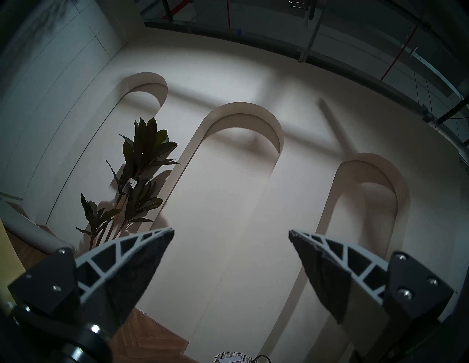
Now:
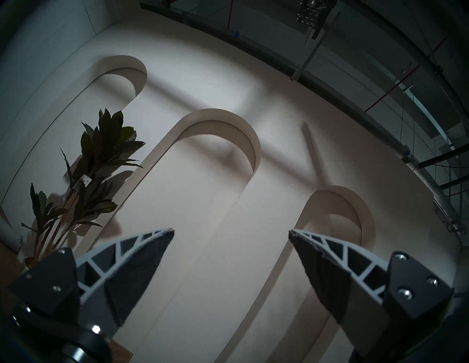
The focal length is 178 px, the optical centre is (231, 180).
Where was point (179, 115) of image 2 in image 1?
[202, 115]
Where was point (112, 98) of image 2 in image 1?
[140, 112]
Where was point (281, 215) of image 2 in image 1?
[313, 189]
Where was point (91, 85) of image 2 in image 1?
[118, 104]
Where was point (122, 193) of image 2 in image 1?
[165, 190]
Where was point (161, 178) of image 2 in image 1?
[195, 173]
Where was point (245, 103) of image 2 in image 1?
[260, 92]
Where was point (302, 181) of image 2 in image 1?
[327, 153]
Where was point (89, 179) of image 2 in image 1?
[135, 182]
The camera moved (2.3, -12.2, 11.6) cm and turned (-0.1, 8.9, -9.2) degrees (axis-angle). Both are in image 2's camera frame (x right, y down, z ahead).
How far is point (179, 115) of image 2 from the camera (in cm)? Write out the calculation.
Match in image 1: (202, 115)
Lens distortion: small
With the camera's turn undone = (202, 115) rotated by (0.1, -8.9, 9.2) degrees = (184, 106)
Shift in y = 106 - 115 = -9 px, too small to triangulate
Depth by eye: about 151.2 cm
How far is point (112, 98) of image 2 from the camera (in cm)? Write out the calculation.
Match in image 1: (140, 112)
Lens distortion: too large to triangulate
Depth by eye: about 168.3 cm
